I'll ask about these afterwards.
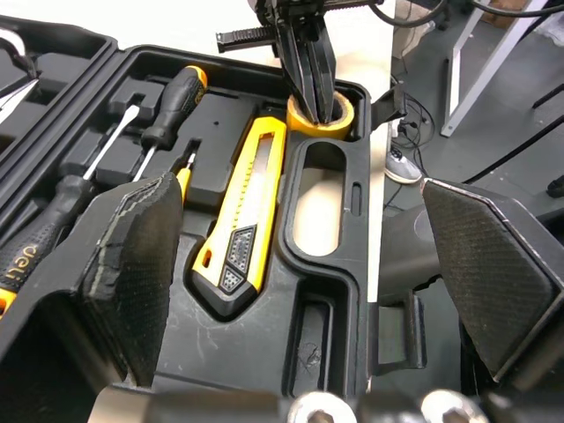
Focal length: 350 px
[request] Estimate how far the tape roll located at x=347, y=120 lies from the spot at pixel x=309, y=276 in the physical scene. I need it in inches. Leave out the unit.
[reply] 4.7
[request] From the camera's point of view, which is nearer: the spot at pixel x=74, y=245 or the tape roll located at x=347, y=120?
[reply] spot at pixel x=74, y=245
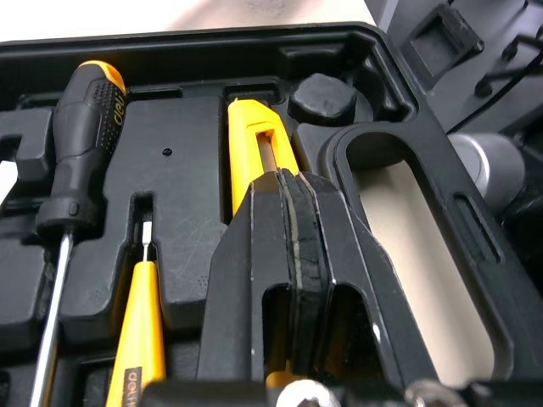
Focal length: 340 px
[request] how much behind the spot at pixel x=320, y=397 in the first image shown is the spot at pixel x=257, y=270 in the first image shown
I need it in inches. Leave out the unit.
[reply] 4.7
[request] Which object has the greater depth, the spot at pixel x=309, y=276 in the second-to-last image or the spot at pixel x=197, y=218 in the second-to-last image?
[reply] spot at pixel x=197, y=218 in the second-to-last image
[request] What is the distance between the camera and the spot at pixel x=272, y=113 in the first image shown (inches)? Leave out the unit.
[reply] 10.4
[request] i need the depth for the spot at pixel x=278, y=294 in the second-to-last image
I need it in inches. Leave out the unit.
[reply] 6.5
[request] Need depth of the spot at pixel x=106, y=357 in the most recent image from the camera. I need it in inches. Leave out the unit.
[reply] 3.9
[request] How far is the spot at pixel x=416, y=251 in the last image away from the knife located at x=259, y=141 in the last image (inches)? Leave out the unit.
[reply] 2.9
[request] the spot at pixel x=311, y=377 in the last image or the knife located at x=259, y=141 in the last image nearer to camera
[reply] spot at pixel x=311, y=377 in the last image
